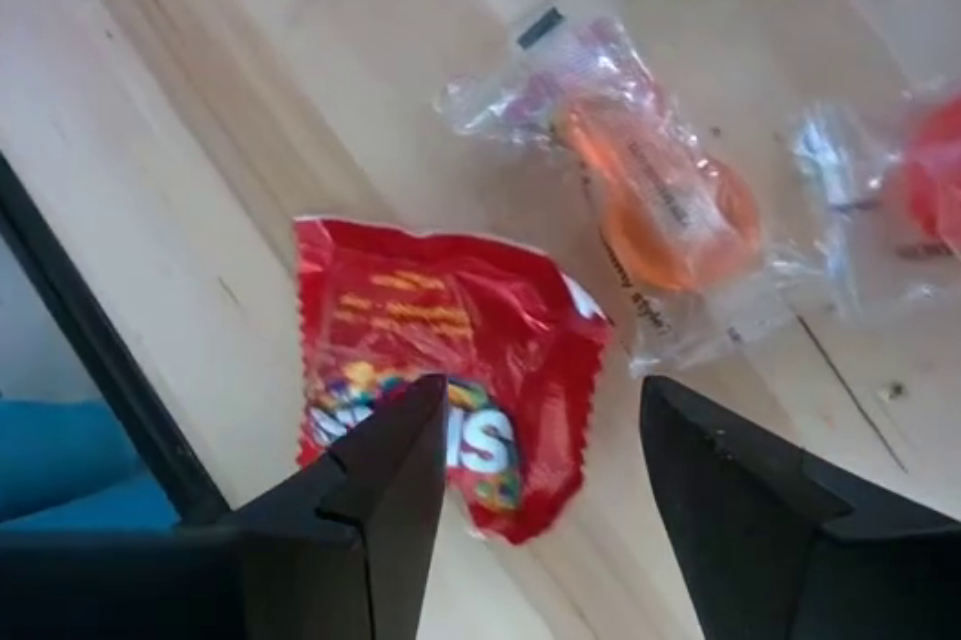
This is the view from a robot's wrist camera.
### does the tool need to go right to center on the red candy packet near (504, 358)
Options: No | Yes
No

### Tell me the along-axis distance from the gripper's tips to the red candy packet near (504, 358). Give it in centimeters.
0.6 cm.

